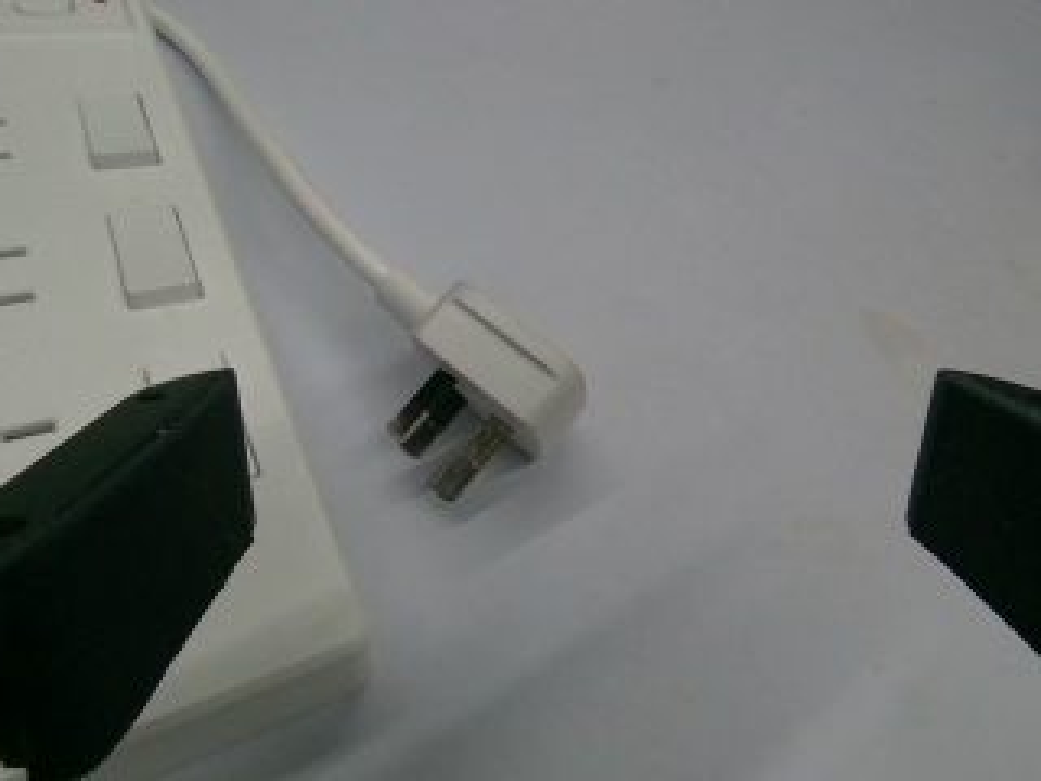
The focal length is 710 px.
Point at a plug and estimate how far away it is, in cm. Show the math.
Position in the image: (505, 375)
Edges: (397, 442), (537, 335)
Size in pixels = √((537 − 397)² + (442 − 335)²) = 176 px
Real size ≈ 3.7 cm
Depth = focal length × real size ÷ size in pixels = 710 × 3.7 ÷ 176 = 14.9 cm
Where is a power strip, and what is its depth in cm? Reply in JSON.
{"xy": [43, 284], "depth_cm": 13.7}
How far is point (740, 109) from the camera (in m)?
0.29
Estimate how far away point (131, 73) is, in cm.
18.0
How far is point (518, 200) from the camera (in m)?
0.22
